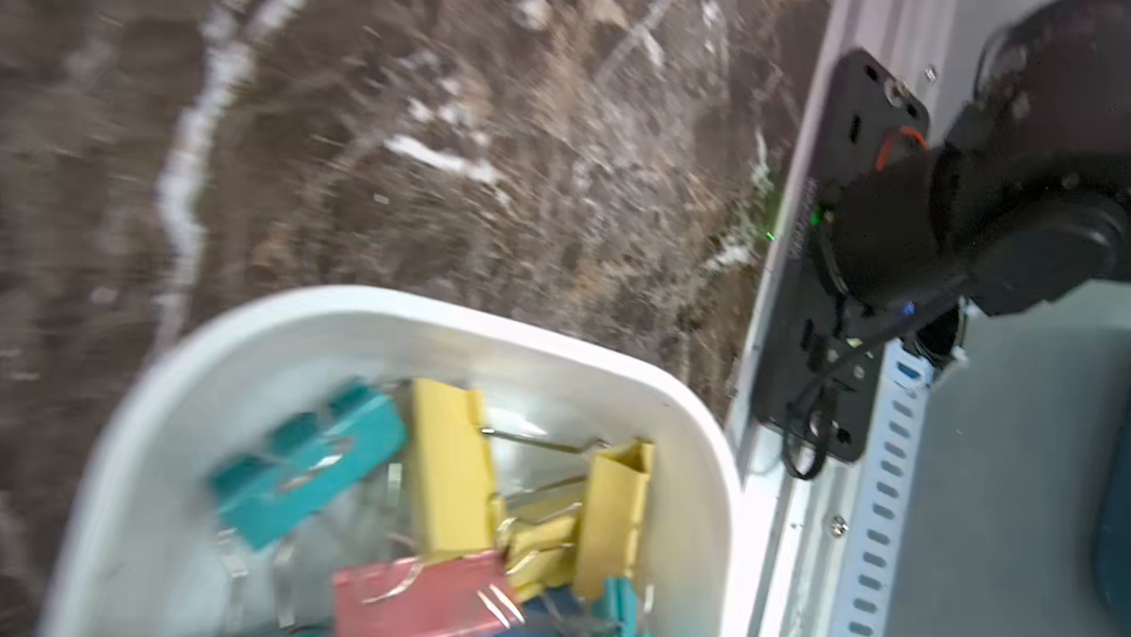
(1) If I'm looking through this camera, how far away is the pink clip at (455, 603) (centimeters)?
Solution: 17.0 cm
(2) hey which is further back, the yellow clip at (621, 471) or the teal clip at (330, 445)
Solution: the yellow clip
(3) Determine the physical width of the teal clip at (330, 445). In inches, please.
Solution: 1.0 in
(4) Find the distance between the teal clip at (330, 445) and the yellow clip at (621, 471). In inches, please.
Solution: 3.5 in
